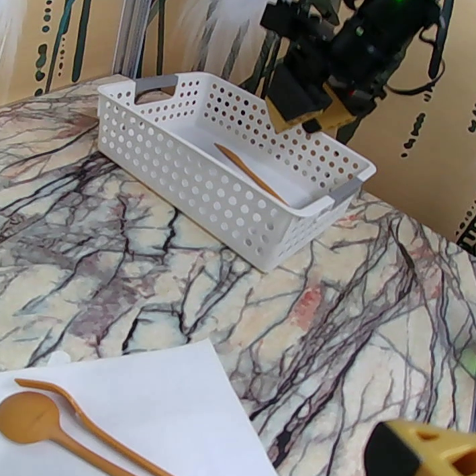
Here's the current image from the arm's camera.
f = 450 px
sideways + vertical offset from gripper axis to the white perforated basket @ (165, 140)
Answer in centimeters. right 1.2 cm; down 4.4 cm
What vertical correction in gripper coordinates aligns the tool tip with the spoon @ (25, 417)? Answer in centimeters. down 14.0 cm
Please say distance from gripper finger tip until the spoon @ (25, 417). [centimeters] around 20.2 cm
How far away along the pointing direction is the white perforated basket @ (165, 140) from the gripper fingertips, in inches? around 15.3 in
